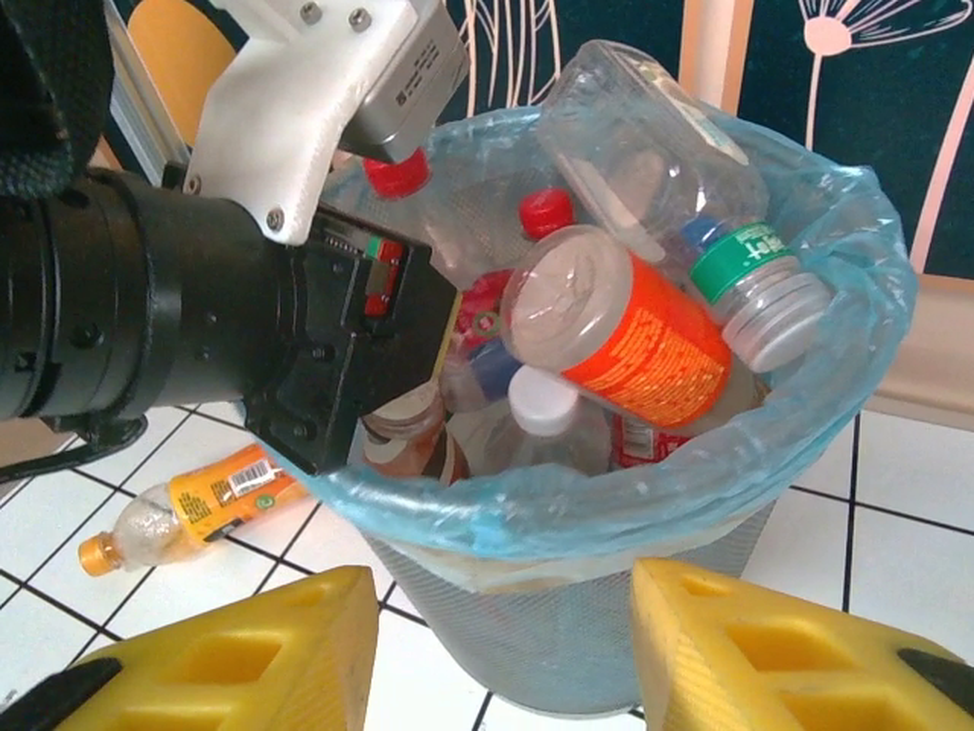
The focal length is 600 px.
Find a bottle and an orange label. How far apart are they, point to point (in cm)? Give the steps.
Bottle: pixel (168, 526), depth ≈ 46.1 cm
Orange label: pixel (661, 366), depth ≈ 21.3 cm
Gap across the image ≈ 33.1 cm
Depth gap = 46.1 − 21.3 = 24.8 cm
Total distance = √(gap across the image² + depth gap²) = √(33.1² + 24.8²) = 41.4 cm
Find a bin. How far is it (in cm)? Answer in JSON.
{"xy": [512, 562], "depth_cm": 16.4}
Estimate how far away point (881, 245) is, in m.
0.211
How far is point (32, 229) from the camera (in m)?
0.111
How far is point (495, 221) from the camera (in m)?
0.353
